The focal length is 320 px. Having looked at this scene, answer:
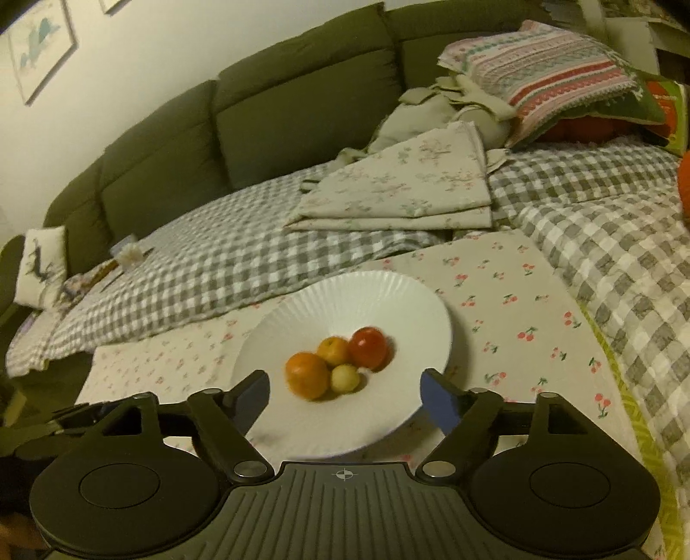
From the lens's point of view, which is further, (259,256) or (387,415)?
(259,256)

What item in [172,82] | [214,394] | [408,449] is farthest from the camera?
[172,82]

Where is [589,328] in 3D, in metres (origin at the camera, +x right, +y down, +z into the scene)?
(0.198, 0.025, 0.207)

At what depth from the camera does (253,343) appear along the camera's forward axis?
0.33 m

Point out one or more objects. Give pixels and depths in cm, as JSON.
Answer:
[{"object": "small yellow fruit", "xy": [345, 378], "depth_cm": 27.4}, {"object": "red fruit", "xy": [367, 347], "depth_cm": 27.7}, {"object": "white ribbed plate", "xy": [389, 293], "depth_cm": 32.7}]

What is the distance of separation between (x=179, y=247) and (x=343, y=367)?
20.71 inches

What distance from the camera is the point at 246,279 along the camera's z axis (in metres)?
0.46

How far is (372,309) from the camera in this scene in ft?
1.09

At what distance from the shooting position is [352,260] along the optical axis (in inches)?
16.40

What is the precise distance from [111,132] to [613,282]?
1663mm

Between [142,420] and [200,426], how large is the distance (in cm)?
1.6

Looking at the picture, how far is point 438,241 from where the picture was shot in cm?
40.1

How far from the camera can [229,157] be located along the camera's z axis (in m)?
0.88

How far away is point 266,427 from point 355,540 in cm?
23.4

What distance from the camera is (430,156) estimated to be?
0.48 metres

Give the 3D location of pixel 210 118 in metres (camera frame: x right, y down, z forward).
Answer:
(-0.438, -0.581, 0.855)

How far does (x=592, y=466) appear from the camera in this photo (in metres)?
0.05
